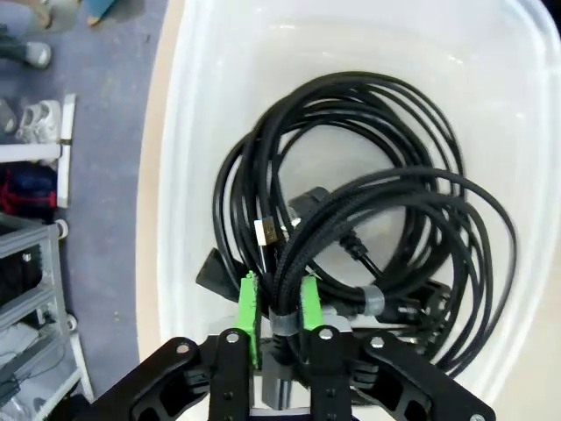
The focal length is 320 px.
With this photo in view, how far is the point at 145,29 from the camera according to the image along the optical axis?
106.3 cm

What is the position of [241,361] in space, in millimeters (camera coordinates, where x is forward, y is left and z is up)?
(91, 12, -45)

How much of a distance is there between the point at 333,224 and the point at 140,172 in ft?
0.649

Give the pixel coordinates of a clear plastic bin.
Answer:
[180,158]

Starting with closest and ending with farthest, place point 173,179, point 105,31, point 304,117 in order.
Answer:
point 173,179 < point 304,117 < point 105,31

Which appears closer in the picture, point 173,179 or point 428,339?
point 173,179

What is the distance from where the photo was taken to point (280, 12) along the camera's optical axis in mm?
202

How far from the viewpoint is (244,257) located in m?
0.163

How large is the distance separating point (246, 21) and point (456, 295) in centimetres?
22.7

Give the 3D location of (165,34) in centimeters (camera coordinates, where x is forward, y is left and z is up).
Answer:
(23.6, 10.0, 16.1)

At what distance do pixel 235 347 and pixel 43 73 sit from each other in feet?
5.530

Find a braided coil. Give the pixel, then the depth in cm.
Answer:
(289, 264), 13.9 cm

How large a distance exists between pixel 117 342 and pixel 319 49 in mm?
1534

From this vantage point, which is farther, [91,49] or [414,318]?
[91,49]

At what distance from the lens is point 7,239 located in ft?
2.858

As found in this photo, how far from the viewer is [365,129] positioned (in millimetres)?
217

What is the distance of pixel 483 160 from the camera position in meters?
0.193

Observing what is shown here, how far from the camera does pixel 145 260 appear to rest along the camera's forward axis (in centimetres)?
27.7

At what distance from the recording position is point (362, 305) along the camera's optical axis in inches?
6.84
